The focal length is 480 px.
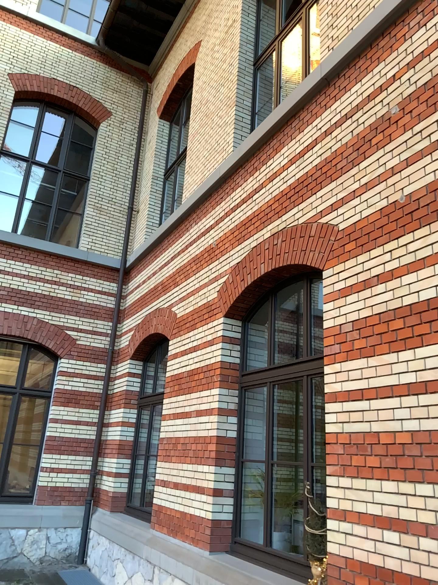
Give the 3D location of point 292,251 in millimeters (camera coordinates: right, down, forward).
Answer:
(684, -323, 4484)

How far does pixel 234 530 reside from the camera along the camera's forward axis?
4.59m

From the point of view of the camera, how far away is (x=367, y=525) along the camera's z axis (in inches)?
118

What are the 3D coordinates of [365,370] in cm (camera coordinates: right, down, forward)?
(101, 57, 332)

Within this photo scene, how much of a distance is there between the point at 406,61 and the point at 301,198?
4.67 feet

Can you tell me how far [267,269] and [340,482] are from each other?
7.06ft

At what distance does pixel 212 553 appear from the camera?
4.75m

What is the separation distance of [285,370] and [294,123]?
2456mm

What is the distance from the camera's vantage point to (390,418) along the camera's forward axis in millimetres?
3045

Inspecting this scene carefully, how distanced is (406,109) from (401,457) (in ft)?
7.83

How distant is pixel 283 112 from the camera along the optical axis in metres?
4.81

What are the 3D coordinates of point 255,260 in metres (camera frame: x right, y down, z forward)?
(0.38, -0.26, 4.92)

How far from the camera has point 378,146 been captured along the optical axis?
3691mm

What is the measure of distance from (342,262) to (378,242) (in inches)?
15.1

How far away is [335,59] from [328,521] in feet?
12.4

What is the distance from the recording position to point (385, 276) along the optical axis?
3.33 meters

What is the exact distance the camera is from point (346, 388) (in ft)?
11.3

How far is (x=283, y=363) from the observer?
4594 millimetres
